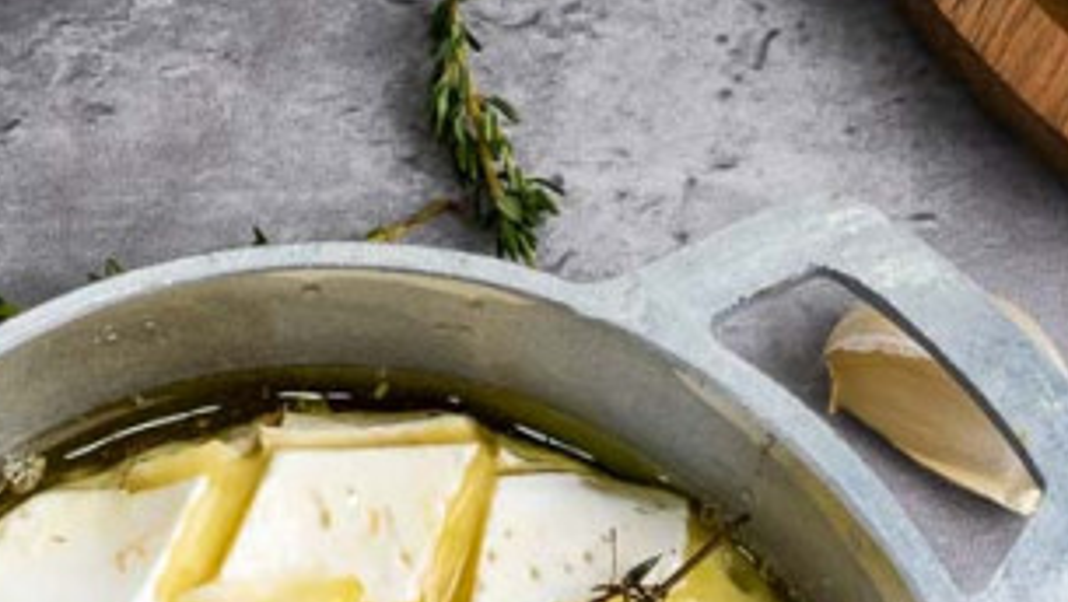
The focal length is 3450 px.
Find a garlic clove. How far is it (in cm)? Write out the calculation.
Position in the image: (929, 404)
Edge pixels: (831, 334), (1041, 495)
Span in pixels = sqrt((1041 - 831)^2 + (495 - 334)^2) = 265 px
Real span ≈ 3.0 cm
Distance = focal length * real span / span in pixels = 3450 * 3.0 / 265 = 39.1 cm
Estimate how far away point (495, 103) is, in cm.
39.2
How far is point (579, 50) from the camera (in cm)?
40.3
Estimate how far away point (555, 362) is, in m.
0.36
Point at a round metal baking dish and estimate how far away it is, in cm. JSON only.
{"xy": [446, 348], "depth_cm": 36.7}
